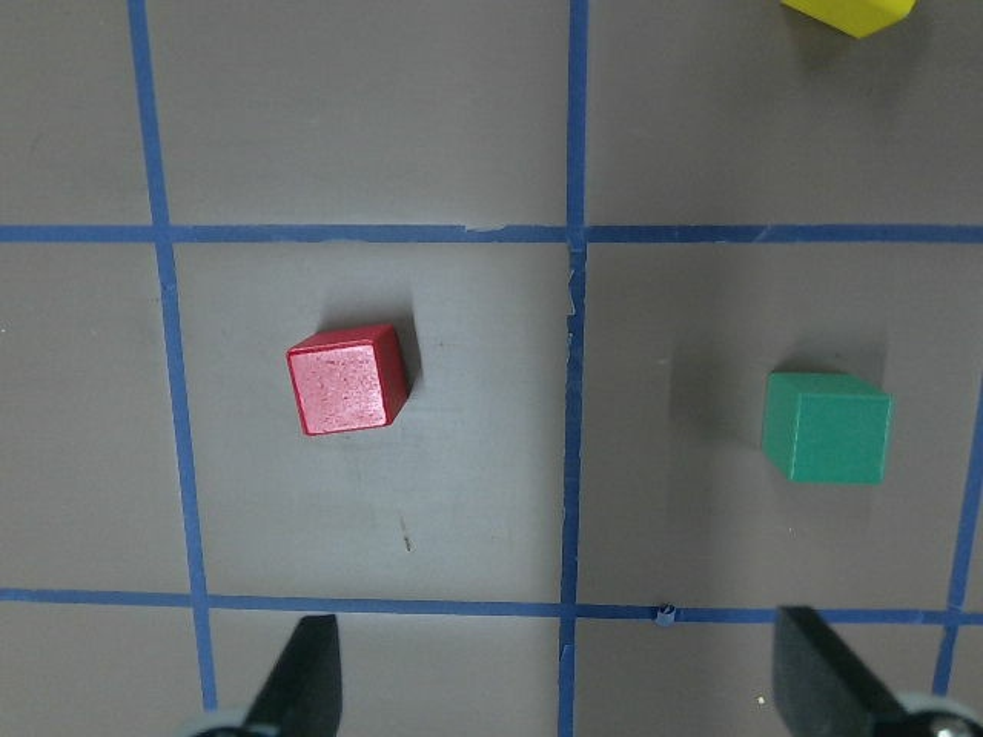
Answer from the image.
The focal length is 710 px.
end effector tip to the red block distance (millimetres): 238
